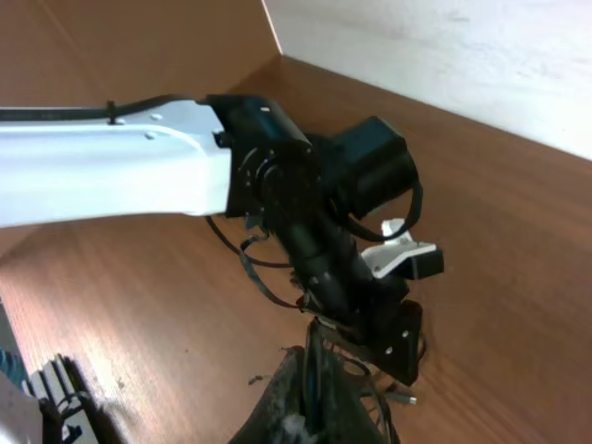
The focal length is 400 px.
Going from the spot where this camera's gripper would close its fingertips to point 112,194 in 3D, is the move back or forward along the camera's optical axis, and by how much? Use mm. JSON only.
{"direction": "forward", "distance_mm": 128}

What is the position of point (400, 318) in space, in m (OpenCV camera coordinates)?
(0.086, 0.080, 0.326)

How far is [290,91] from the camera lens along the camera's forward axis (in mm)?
920

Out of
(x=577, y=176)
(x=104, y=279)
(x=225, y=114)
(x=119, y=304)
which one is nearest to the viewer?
(x=225, y=114)

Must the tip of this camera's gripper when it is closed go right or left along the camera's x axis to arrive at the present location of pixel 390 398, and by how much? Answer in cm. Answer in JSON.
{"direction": "right", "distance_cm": 10.3}

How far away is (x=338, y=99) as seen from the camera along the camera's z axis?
84.8 cm

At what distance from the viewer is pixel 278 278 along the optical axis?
0.600 m

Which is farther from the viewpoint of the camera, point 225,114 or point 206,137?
point 225,114

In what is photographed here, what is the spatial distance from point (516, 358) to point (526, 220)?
0.200m

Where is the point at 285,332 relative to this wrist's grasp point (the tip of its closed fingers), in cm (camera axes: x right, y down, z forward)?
(-1.8, 11.4, 44.7)

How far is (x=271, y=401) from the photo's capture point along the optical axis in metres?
0.066

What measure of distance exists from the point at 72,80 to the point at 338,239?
0.726m

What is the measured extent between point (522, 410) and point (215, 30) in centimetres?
91.8

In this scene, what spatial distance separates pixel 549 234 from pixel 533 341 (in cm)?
15.5

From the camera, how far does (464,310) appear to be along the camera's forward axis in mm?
487

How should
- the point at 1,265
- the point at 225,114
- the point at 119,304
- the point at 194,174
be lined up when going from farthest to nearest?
the point at 1,265 → the point at 119,304 → the point at 225,114 → the point at 194,174

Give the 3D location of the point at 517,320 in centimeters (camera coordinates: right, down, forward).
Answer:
(26.3, 11.6, 46.1)

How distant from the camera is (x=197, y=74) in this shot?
0.941 meters

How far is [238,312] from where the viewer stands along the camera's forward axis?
0.584 meters

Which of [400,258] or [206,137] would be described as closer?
[206,137]

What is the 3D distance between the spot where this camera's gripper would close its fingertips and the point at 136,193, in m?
0.169

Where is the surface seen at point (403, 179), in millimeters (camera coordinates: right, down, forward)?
(86, -34, 314)

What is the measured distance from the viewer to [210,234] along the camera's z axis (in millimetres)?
698

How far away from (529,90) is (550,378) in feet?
1.323

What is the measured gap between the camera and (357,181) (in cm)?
30.2

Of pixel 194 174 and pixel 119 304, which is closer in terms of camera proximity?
pixel 194 174

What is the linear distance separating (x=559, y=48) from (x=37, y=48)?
33.28 inches
